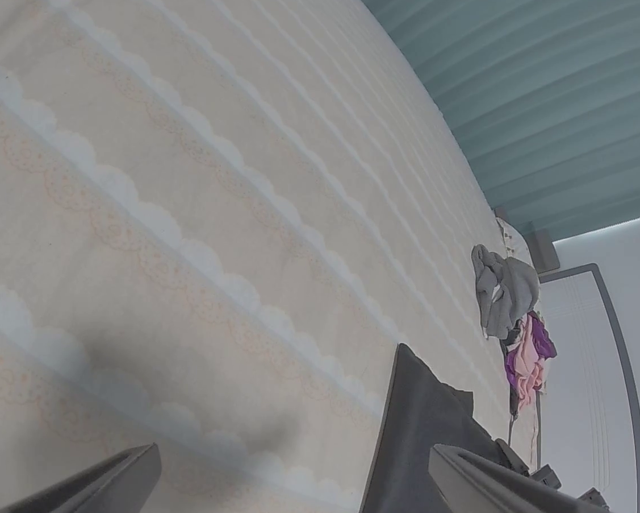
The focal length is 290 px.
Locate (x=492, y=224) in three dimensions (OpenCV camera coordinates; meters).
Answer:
(0.704, -0.150, 1.139)

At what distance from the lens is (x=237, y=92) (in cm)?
21.8

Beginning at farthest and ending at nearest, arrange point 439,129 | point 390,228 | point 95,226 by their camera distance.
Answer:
point 439,129, point 390,228, point 95,226

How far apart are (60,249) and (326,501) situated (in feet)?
0.67

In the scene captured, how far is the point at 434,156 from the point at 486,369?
477 mm

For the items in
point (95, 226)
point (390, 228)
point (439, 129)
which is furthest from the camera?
point (439, 129)

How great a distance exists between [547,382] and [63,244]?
1549mm

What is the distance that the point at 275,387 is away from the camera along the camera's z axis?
0.15 metres

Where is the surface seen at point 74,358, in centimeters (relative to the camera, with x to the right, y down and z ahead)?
(-9.6, 3.6, 8.7)

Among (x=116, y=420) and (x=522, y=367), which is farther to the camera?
(x=522, y=367)

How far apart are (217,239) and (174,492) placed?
0.13 m

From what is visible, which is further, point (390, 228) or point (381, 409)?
point (390, 228)

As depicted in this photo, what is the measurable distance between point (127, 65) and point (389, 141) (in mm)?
361

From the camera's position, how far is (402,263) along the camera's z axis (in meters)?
0.33

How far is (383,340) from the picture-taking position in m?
0.25

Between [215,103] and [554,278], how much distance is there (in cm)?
183.2

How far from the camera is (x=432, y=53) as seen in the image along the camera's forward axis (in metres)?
1.28

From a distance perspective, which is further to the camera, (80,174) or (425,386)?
(425,386)

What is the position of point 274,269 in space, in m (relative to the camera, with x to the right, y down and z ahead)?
(-0.029, 0.008, 0.183)

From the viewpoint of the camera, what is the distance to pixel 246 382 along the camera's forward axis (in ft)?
0.46

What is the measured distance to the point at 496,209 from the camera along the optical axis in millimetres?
1691

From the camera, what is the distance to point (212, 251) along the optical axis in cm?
15.5

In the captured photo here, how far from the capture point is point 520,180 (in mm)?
1523
